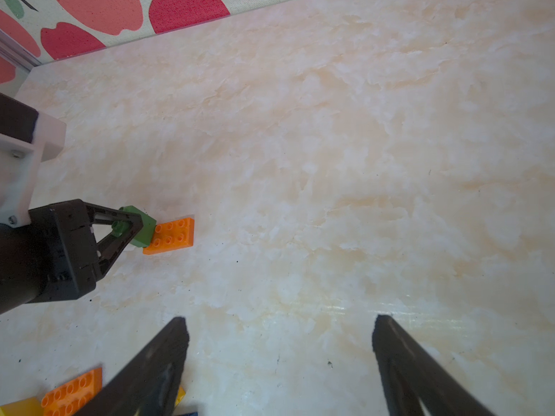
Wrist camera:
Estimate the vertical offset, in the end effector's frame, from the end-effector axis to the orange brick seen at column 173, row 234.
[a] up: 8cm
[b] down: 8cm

b

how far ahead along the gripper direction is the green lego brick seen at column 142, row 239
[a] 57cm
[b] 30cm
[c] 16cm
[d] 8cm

c

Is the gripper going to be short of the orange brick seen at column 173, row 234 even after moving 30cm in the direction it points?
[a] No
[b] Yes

a

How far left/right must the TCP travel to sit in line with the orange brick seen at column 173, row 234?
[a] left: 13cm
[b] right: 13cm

a

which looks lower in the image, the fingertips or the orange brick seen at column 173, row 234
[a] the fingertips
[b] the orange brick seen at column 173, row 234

a

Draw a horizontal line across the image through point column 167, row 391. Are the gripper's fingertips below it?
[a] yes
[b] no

b

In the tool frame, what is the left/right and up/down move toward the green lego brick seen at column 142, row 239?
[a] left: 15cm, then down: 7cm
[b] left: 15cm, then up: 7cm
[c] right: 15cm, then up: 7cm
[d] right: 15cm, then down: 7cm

a

